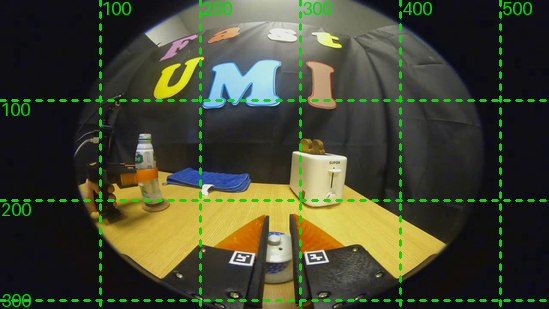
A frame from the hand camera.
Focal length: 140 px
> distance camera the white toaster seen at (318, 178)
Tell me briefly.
Maybe 0.330 m.
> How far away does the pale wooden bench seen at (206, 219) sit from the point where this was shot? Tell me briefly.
I'd say 0.244 m.
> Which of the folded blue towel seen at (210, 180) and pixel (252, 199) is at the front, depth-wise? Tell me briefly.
pixel (252, 199)
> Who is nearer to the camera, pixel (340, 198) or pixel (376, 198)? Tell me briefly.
I'd say pixel (340, 198).
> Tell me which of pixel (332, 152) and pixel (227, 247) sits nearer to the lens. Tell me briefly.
Pixel (227, 247) is closest.
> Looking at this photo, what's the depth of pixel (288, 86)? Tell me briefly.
Its depth is about 0.553 m.
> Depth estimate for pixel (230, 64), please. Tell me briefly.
The depth is 0.536 m.
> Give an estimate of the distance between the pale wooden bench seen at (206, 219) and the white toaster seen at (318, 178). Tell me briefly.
Approximately 0.290 m.
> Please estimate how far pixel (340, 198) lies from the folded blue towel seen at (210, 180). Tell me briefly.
Best guess: 0.465 m.
